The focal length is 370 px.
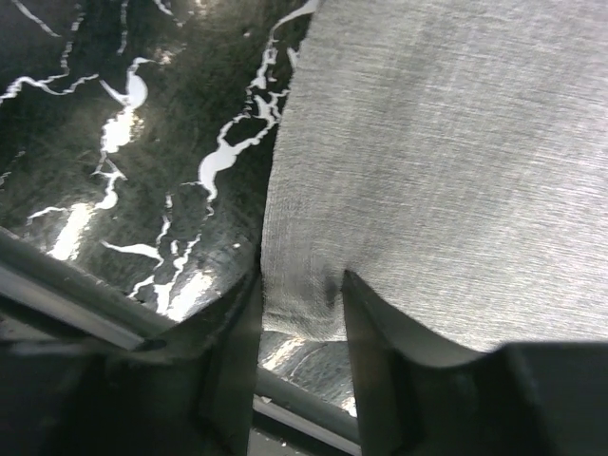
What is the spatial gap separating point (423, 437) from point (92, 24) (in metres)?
0.133

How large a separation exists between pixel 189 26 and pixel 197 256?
8.2 cm

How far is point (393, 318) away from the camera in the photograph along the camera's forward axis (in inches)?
3.71

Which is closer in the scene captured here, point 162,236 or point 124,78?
point 124,78

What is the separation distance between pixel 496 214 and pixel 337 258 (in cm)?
5.9

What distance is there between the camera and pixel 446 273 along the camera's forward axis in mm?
145

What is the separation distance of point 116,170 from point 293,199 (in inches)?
2.48

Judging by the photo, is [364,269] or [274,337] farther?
[274,337]

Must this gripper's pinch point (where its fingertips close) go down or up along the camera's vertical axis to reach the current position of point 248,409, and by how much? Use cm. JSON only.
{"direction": "down", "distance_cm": 3.2}

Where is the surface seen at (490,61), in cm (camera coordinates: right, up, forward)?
(5.3, 5.0, 10.7)

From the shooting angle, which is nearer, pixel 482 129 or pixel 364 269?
pixel 482 129

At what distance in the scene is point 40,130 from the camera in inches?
4.85

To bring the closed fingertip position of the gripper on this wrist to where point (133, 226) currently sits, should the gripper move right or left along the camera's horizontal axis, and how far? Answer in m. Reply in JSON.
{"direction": "left", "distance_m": 0.065}

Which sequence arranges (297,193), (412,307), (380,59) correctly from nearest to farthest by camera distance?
(380,59), (297,193), (412,307)

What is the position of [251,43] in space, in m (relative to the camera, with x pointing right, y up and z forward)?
(-0.017, 0.056, 0.109)

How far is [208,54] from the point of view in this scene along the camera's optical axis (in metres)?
0.111

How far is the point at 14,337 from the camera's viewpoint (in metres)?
0.170

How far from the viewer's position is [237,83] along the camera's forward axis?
0.115 m

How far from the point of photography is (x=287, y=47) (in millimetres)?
110

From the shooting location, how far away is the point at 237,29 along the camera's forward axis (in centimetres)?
10.7

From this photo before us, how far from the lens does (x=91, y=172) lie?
13.1 cm

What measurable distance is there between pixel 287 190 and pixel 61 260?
0.100m

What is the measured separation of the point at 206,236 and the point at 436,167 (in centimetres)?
8.7

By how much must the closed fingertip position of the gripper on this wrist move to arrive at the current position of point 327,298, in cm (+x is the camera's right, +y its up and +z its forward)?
(1.0, -0.8, 0.2)

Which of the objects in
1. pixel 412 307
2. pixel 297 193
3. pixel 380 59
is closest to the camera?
pixel 380 59

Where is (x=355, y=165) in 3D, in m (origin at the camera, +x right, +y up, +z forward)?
(0.016, 0.022, 0.124)

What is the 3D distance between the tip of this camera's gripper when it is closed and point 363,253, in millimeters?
27
